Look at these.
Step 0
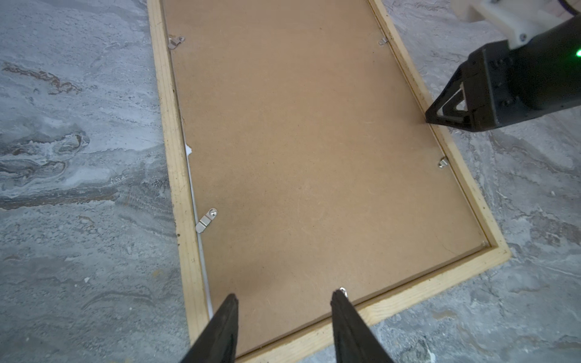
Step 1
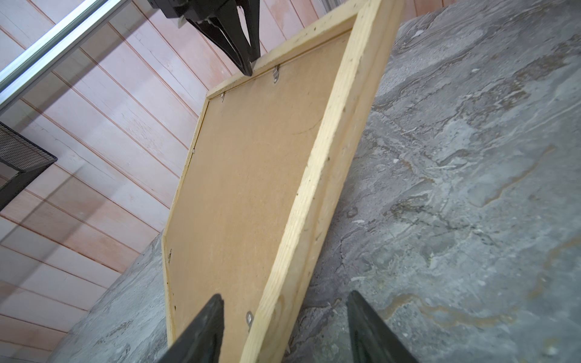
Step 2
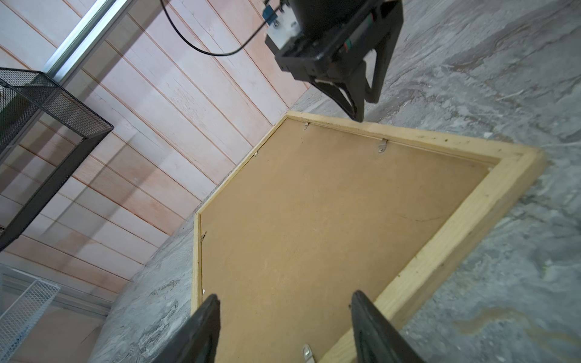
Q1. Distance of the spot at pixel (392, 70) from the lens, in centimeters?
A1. approx. 33.5 centimetres

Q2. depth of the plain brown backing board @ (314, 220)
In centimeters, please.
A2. approx. 23.6 centimetres

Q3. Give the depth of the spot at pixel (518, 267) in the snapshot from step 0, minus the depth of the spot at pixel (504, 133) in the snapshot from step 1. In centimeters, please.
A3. 7.1 centimetres

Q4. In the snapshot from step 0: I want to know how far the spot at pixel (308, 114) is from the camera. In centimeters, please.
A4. approx. 24.9 centimetres

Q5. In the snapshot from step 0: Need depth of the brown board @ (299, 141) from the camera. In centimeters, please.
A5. approx. 23.3 centimetres

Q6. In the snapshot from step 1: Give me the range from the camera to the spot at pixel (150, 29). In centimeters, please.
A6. approx. 45.3 centimetres

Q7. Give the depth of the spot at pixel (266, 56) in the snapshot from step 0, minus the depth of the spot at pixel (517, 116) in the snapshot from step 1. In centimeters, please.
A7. 8.0 centimetres

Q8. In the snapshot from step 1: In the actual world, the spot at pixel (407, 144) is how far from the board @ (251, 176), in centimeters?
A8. approx. 18.1 centimetres

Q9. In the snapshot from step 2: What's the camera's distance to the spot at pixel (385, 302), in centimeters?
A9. approx. 13.6 centimetres

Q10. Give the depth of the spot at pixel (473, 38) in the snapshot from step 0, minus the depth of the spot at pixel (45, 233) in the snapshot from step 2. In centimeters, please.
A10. -12.6 centimetres

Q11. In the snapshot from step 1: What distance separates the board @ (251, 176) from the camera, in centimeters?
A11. approx. 19.0 centimetres

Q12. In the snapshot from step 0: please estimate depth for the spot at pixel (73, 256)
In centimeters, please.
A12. approx. 16.8 centimetres

